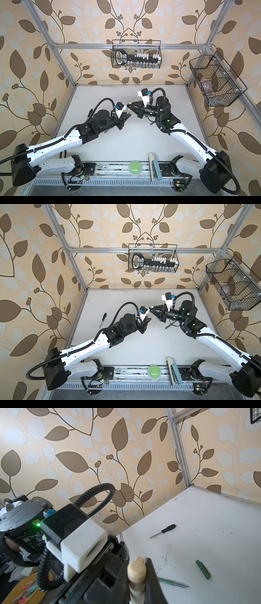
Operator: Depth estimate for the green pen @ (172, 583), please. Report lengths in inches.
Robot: 14.5 inches
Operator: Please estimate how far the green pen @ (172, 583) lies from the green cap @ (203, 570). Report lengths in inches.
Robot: 4.4 inches
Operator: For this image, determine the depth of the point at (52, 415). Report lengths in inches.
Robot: 20.4 inches
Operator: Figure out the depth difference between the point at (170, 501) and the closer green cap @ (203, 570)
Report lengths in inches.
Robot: 15.1 inches
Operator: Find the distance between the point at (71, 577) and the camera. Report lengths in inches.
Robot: 5.4 inches
